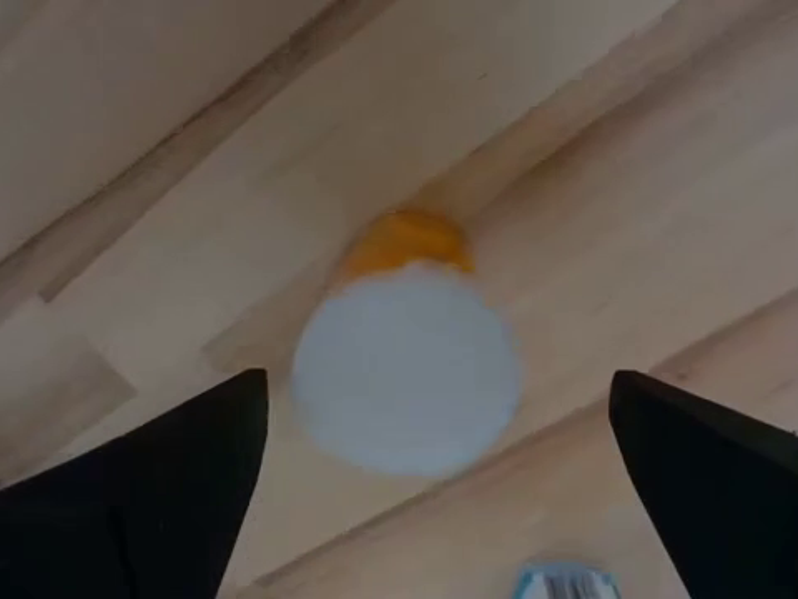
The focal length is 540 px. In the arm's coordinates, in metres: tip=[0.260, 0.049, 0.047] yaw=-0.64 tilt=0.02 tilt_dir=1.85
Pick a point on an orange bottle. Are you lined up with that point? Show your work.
Orange bottle: pixel (408, 358)
Where the gripper would land: (449, 398)
Offset right in the picture ≈ -0.008 m
Offset up in the picture ≈ 0.011 m
Picture right, in the arm's axes = (cos(yaw), sin(yaw)) = (cos(-0.64), sin(-0.64)) = (0.802, -0.597)
Picture up, in the arm's axes = (-sin(yaw), cos(yaw)) = (0.597, 0.802)
Move = offset right × picture right + offset up × picture up = -0.008 × (0.802, -0.597) + 0.011 × (0.597, 0.802) = (0.000, 0.014) m
Target = tip + move = (0.260, 0.049) + (0.000, 0.014) = (0.260, 0.063) m
Distance to move = √(0.000² + 0.014²) = 0.014 m
Lined up (within 0.02 m)? 0.014 < 0.02, so yes
